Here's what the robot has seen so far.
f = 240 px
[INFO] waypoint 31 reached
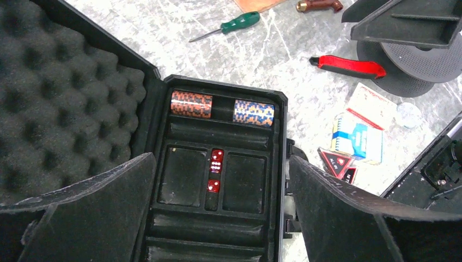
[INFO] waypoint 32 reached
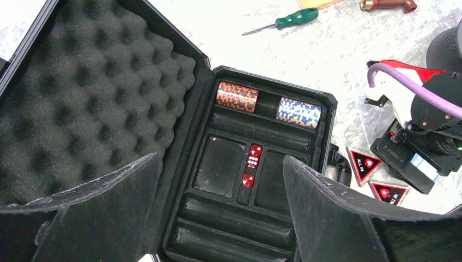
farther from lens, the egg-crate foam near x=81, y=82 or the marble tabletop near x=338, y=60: The marble tabletop.
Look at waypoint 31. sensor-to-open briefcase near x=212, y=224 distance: 36.9 cm.
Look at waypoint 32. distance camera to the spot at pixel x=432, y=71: 43.9 cm.
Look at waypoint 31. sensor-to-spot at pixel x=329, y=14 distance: 55.3 cm.
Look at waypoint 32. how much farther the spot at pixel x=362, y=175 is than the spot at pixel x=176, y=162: 5.7 cm.
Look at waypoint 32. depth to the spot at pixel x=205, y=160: 39.6 cm.
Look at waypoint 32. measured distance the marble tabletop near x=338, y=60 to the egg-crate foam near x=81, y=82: 44.2 cm.
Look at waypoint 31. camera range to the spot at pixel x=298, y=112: 46.4 cm.
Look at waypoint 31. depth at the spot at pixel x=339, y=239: 8.1 cm.
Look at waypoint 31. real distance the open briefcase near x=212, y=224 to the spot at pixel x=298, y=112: 26.3 cm.
